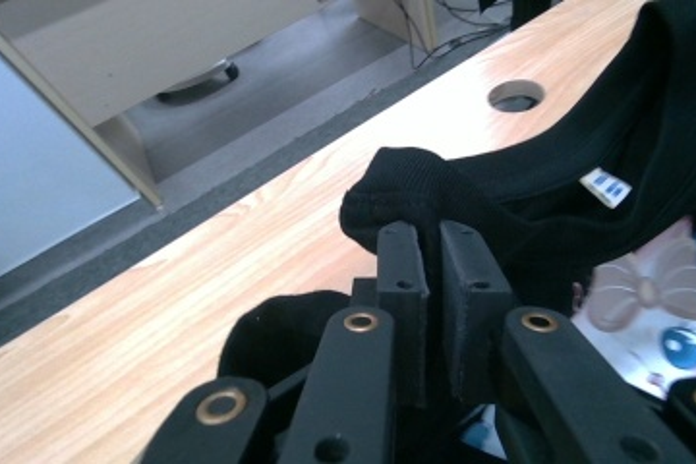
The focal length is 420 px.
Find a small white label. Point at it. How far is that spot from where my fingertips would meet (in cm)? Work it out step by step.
Where the fingertips would meet: pixel (419, 259), depth ~ 11.4 cm
Small white label: pixel (609, 188), depth ~ 12.0 cm
Ahead = object depth - fingertip depth = 12.0 - 11.4 = 0.6 cm
Right of the fingertips ~ 5.5 cm
Down from the fingertips ~ -2.0 cm
Straight-line distance = sqrt(ahead**2 + right**2 + down**2) = sqrt(0.6**2 + 5.5**2 + (-2.0)**2) = 5.9 cm
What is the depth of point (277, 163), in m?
1.389
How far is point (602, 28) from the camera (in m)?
0.415
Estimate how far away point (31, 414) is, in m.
0.287
